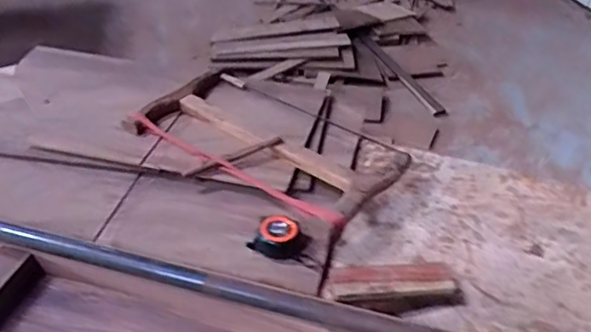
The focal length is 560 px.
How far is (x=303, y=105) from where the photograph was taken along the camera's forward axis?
3.606 ft

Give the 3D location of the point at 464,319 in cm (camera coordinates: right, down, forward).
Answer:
(22.1, 20.1, 72.8)

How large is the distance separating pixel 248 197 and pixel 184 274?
8.79 inches

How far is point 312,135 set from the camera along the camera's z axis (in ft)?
3.141

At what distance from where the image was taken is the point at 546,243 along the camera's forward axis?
82.0 cm

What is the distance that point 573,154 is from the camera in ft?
6.960

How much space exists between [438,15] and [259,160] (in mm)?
2183

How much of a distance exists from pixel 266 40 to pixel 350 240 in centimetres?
173.5

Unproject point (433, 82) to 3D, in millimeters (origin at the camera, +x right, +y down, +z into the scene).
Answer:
(604, -369, 2447)

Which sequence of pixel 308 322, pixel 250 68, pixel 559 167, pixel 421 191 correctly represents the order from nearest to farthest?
pixel 308 322, pixel 421 191, pixel 559 167, pixel 250 68

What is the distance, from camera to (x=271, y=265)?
77.0cm

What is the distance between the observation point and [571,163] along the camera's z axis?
2091 millimetres

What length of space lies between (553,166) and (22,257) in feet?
6.184

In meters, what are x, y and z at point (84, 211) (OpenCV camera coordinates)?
(-0.349, 0.075, 0.921)

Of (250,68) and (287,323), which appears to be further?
(250,68)

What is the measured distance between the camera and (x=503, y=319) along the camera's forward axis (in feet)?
2.389

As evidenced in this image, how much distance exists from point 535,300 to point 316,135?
1.404ft

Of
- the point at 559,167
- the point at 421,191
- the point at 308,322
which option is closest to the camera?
the point at 308,322

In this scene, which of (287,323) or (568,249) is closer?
(287,323)

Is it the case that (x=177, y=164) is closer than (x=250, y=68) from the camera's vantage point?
Yes

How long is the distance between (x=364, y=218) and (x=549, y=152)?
1.543m

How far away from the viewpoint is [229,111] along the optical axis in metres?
1.036

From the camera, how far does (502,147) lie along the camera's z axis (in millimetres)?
2185
